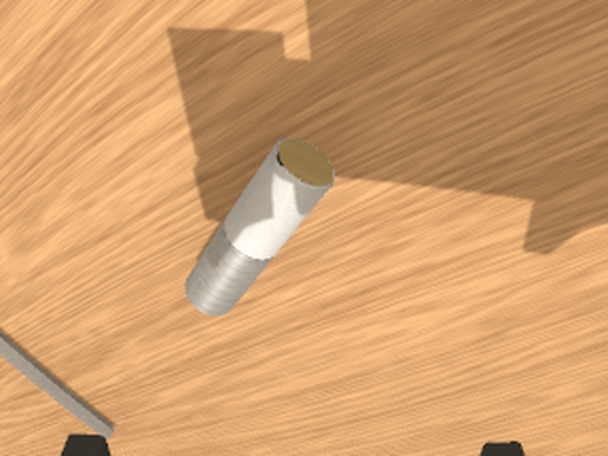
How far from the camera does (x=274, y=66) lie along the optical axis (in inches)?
4.50

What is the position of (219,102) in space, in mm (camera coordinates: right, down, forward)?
(-18, -26, 121)

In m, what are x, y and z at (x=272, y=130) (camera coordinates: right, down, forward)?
(-0.007, -0.021, 0.125)

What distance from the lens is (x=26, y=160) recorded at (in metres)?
0.134

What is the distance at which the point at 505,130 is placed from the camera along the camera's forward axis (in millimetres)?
118

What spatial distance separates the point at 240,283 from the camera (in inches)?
5.42

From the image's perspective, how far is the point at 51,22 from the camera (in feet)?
0.358

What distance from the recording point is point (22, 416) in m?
0.232

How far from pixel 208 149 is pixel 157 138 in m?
0.012

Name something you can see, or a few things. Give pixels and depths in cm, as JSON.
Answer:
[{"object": "battery", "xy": [259, 225], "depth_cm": 12.4}]

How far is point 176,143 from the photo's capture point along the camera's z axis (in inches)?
5.06

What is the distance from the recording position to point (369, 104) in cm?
11.8
